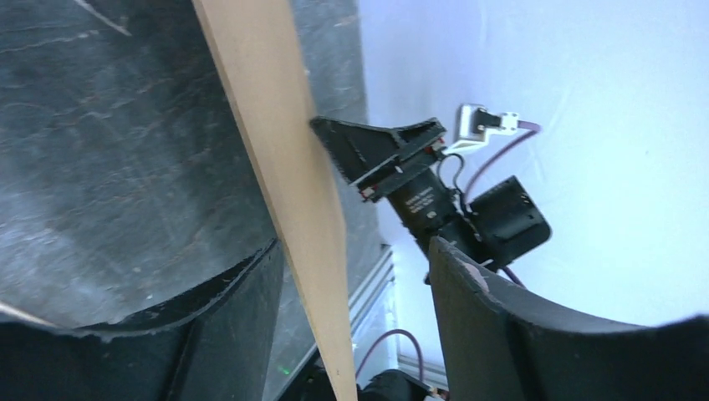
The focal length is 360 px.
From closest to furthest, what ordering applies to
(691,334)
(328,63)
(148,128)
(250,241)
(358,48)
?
(691,334) < (148,128) < (250,241) < (328,63) < (358,48)

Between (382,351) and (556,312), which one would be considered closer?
(556,312)

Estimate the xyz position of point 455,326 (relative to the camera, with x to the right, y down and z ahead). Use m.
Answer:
(0.028, 0.037, 0.108)

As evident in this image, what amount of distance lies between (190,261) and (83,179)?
0.101 meters

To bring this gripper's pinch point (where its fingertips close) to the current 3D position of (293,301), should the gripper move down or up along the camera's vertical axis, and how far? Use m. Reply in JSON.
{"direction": "down", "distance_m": 0.097}

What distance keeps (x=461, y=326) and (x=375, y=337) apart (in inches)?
23.40

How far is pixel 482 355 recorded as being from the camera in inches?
3.35

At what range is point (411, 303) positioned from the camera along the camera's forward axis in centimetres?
72.5

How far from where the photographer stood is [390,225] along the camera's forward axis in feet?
2.175

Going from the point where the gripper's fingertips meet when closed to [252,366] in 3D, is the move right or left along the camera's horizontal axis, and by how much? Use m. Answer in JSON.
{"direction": "left", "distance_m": 0.029}

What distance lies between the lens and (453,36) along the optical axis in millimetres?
498

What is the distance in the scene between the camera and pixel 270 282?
0.124 meters

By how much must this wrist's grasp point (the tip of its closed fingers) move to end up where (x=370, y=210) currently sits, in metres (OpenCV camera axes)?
(0.019, -0.004, 0.451)

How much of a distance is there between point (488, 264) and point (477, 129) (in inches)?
5.28

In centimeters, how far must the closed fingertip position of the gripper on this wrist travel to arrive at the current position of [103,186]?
17.9

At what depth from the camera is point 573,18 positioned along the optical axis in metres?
0.435

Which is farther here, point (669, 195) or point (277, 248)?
point (669, 195)

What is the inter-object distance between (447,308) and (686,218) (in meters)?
0.529

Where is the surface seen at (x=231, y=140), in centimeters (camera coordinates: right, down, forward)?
(-11.3, -5.4, 31.6)

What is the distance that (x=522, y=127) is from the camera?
50.7 centimetres

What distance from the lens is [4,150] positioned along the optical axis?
0.183 m

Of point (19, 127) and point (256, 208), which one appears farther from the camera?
point (256, 208)

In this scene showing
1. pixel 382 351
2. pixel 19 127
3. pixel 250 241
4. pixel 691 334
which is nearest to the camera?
pixel 691 334

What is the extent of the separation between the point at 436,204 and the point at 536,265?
0.320 m

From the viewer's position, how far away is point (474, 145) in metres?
0.371

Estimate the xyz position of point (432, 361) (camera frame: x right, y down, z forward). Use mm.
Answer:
(152, 336, 759)

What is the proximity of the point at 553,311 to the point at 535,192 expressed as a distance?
510 mm
